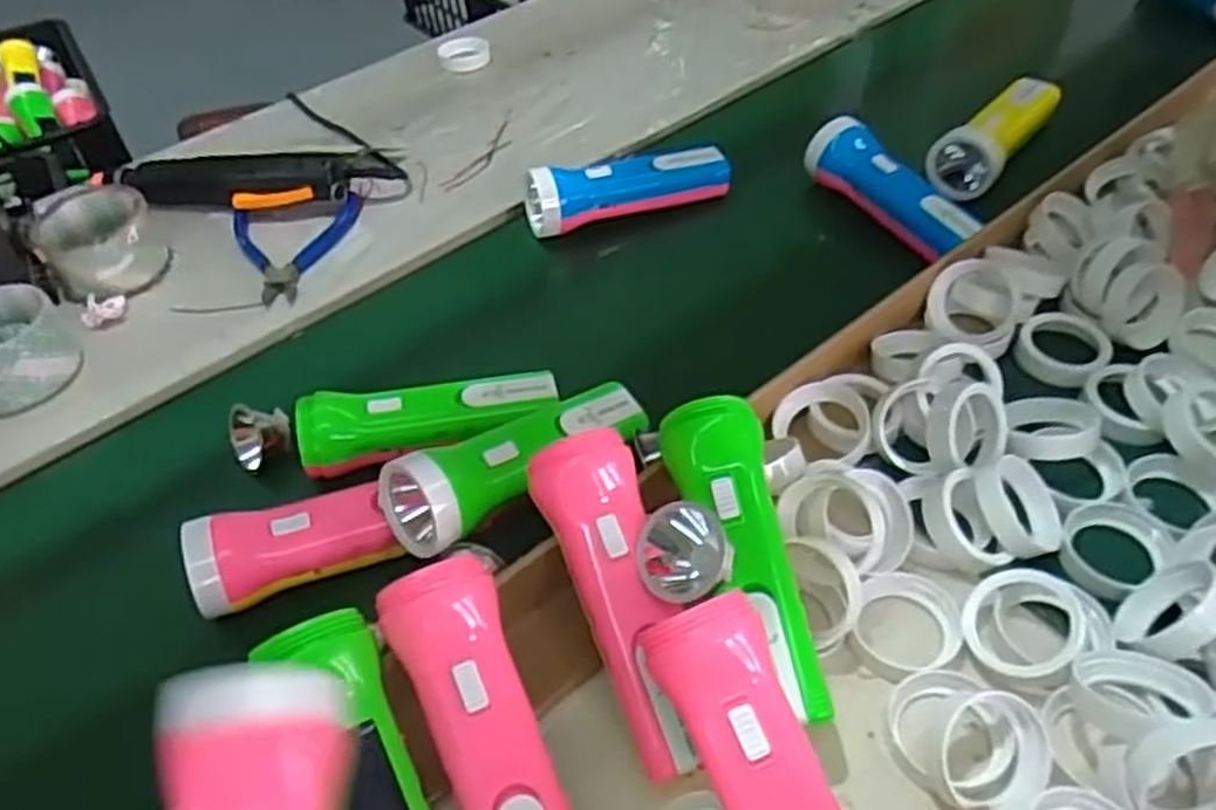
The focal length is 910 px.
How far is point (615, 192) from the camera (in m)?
0.703
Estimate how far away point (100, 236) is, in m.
0.696
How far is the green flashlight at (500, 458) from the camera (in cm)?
50.9
